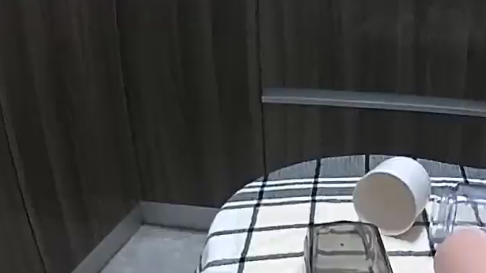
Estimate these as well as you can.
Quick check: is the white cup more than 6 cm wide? yes
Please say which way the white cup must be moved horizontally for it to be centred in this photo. left
